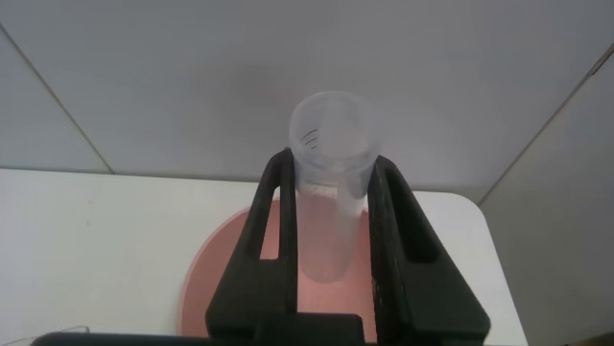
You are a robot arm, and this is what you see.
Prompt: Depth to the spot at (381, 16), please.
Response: ~19.0 cm

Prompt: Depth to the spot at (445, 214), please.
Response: ~31.0 cm

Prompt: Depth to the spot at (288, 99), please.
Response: ~24.3 cm

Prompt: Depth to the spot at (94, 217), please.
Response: ~29.9 cm

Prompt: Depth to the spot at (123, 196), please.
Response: ~31.5 cm

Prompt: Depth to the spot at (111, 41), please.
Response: ~21.1 cm

